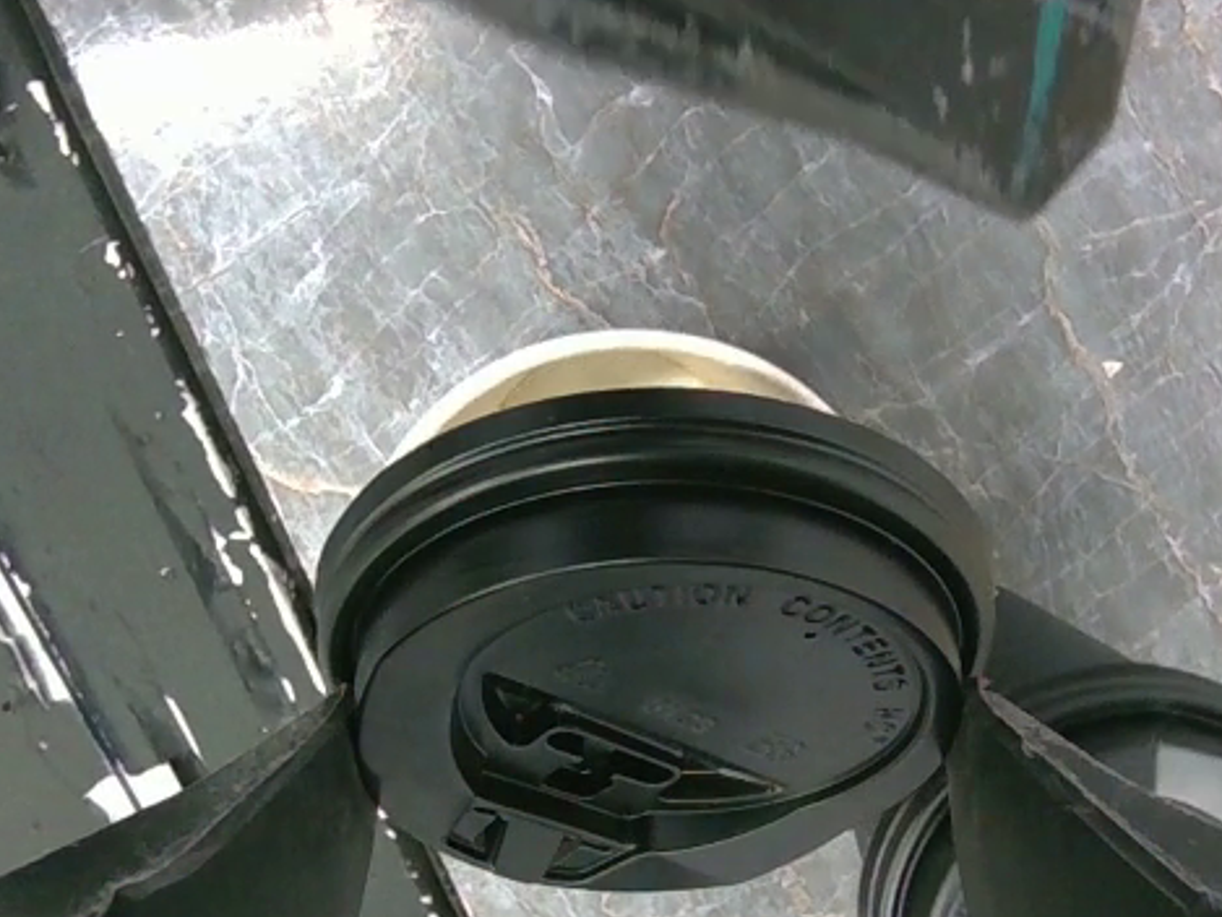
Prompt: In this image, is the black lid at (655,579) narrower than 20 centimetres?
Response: yep

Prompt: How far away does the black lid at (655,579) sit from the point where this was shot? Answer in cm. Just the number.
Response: 11.8

